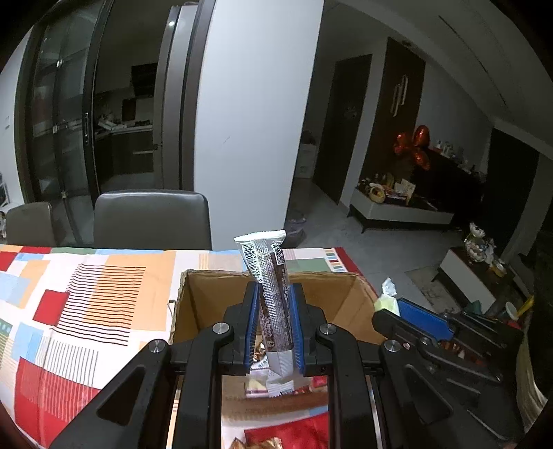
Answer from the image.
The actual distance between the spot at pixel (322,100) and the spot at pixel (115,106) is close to 3.47 meters.
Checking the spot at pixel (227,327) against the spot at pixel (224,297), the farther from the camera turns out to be the spot at pixel (224,297).
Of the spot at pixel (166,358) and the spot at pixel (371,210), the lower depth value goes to the spot at pixel (166,358).
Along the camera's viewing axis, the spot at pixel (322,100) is 2.90 meters out.
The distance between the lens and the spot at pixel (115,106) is 2.29 meters.
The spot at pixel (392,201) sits 2.08 meters from the camera.
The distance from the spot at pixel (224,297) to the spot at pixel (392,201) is 2.33 meters.
